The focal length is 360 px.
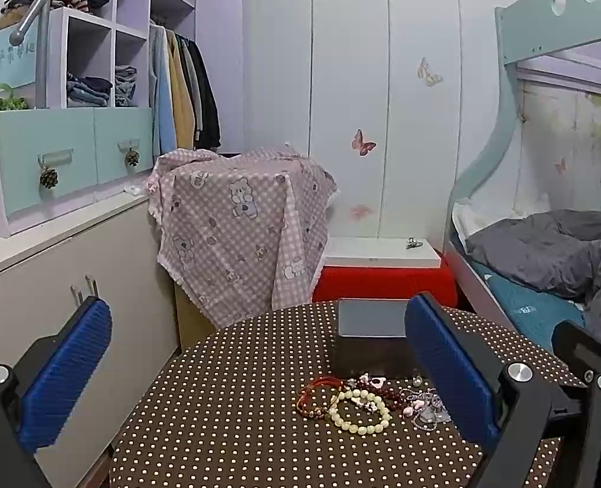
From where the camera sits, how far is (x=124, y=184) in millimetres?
1114

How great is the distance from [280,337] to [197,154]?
1.016 metres

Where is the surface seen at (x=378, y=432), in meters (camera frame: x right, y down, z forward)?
(0.088, 0.204, 0.350)

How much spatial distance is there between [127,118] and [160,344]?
2.721 feet

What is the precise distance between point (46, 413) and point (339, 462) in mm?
318

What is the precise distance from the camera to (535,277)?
1.194 m

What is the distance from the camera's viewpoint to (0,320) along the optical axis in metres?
0.518

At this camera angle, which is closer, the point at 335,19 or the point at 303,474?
the point at 303,474

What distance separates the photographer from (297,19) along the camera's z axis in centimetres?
158.0

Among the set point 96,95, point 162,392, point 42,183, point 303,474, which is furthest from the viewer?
point 96,95

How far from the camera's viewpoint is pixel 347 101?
1.711m

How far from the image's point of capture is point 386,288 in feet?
5.365

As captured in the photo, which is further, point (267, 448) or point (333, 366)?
point (333, 366)

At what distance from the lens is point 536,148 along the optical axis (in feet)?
5.498

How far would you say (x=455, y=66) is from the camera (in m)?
1.595

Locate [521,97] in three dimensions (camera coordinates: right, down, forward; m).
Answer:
(1.223, -0.733, 1.597)

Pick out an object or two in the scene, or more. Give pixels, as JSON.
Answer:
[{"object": "cream bracelet", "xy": [359, 412]}]

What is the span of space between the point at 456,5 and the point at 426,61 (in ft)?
1.254
